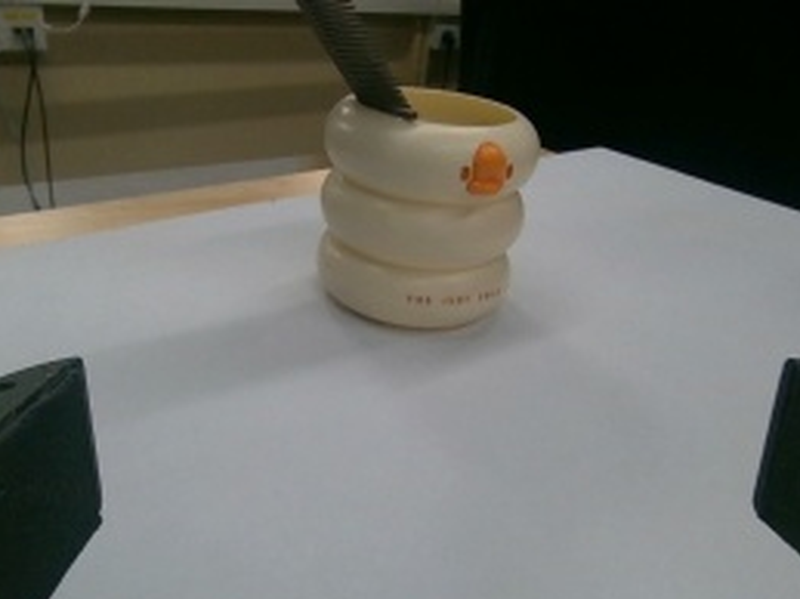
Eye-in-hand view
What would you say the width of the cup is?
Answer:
Something like 9.7 centimeters.
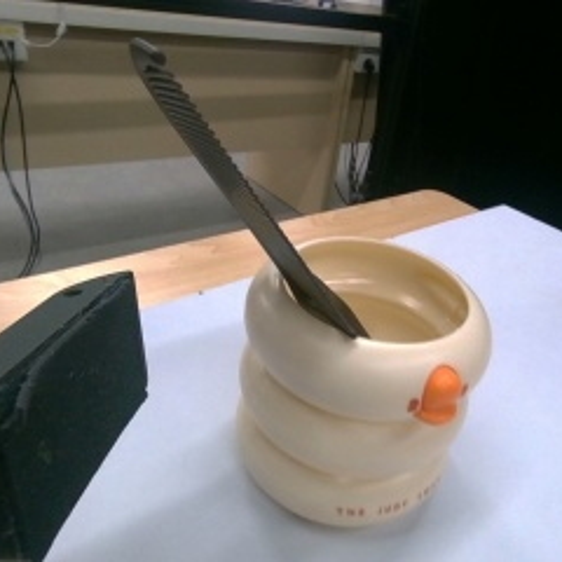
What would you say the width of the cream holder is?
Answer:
Something like 9.3 centimeters.
